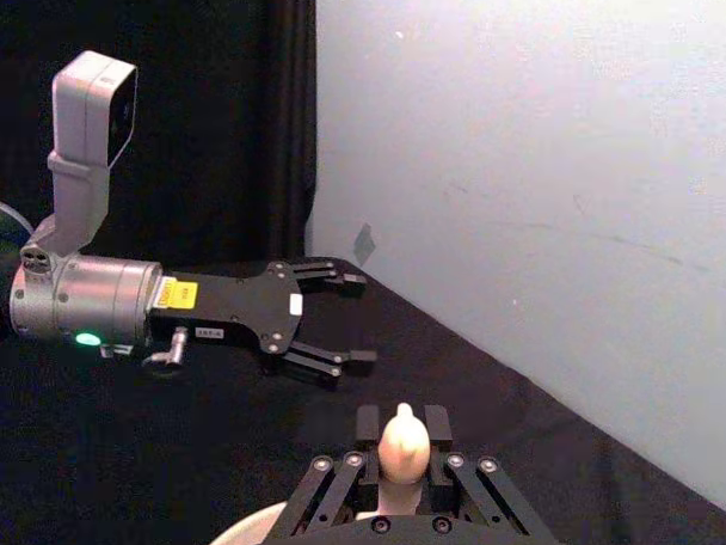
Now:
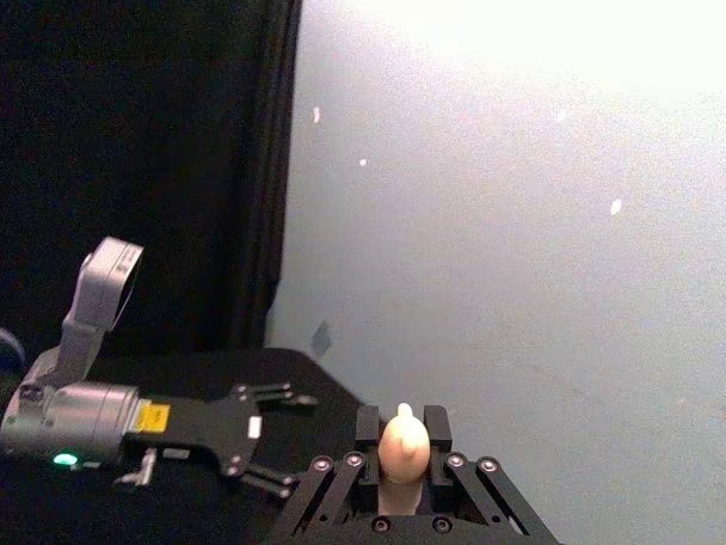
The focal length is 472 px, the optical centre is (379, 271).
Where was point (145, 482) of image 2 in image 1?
[175, 360]
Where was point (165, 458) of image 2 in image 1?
[198, 338]
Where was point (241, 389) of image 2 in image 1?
[279, 266]
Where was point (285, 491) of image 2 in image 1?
[336, 370]
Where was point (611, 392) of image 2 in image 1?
[724, 256]
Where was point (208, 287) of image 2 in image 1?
[241, 199]
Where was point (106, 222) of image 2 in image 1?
hidden
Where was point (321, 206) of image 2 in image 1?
[355, 96]
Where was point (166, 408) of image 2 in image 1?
[194, 285]
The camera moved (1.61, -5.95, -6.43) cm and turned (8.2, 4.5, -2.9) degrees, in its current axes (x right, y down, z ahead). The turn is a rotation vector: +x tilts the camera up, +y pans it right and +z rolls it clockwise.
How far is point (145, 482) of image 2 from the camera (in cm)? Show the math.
Same point in image 1: (175, 360)
Lens distortion: small
Without the rotation = (175, 360) rotated by (-8.2, -4.5, 2.9) degrees = (114, 425)
Disparity in y = 425 − 482 = -57 px
Pixels from centre = 425 − 271 = 154 px
Depth = (focal length × move down − pixels from centre × move ahead) / disparity = (472 × (-5.95) − 154 × (-6.43)) / (-57) = (-2808.4 − (-990.22)) / (-57) = -1818.18 / (-57) = 31.9 cm
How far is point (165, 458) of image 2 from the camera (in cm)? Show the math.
Same point in image 1: (198, 338)
Lens distortion: small
Without the rotation = (198, 338) rotated by (-8.2, -4.5, 2.9) degrees = (142, 402)
Disparity in y = 402 − 458 = -56 px
Pixels from centre = 402 − 271 = 131 px
Depth = (focal length × move down − pixels from centre × move ahead) / disparity = (472 × (-5.95) − 131 × (-6.43)) / (-56) = (-2808.4 − (-842.33)) / (-56) = -1966.07 / (-56) = 35.1 cm
